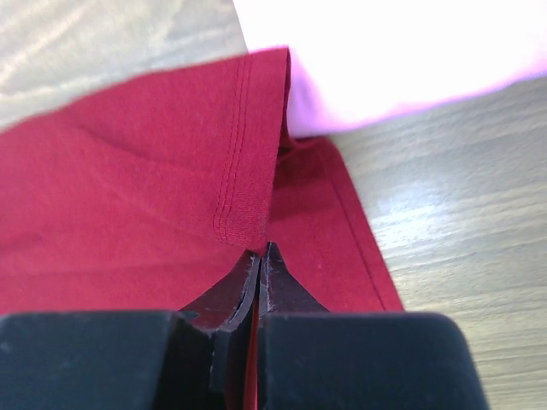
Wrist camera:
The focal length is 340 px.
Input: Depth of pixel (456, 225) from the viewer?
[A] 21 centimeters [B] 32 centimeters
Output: [A] 21 centimeters
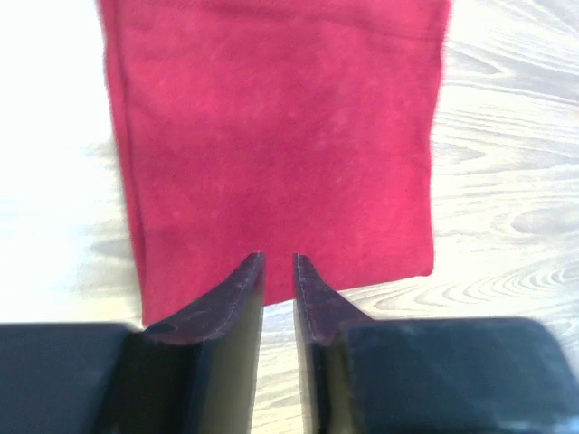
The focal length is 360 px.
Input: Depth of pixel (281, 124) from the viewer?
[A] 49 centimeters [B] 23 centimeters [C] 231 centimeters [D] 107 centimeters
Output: [B] 23 centimeters
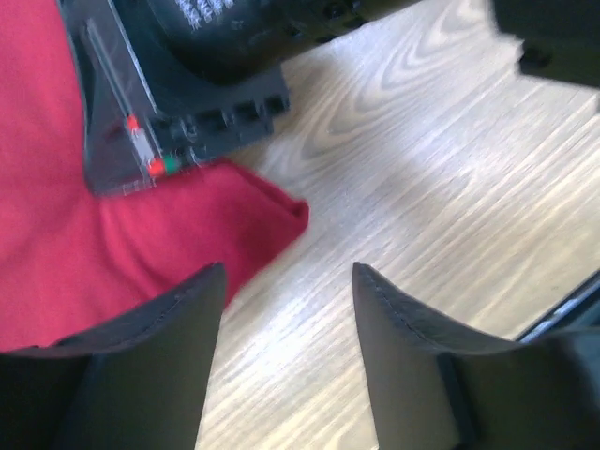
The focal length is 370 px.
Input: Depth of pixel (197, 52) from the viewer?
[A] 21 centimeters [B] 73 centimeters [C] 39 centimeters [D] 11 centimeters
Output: [D] 11 centimeters
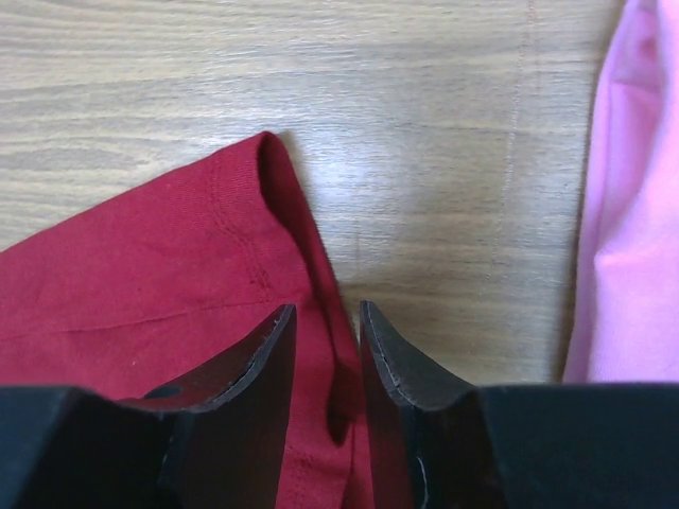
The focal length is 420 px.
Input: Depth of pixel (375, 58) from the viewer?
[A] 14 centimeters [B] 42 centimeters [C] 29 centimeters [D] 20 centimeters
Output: [A] 14 centimeters
